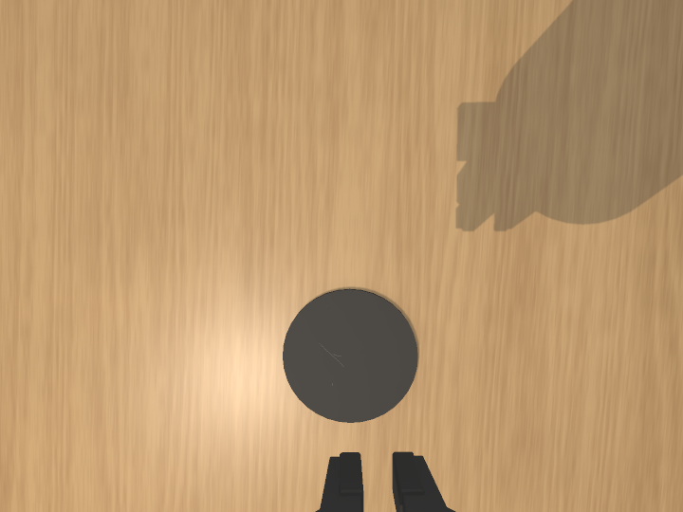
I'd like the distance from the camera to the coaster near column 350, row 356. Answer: 14.2 in
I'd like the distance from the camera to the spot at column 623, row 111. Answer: 13.7 in
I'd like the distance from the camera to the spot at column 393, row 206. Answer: 14.1 in
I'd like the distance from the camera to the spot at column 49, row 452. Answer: 14.9 in
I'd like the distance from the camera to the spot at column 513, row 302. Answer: 14.1 in
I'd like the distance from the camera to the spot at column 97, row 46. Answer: 14.0 in
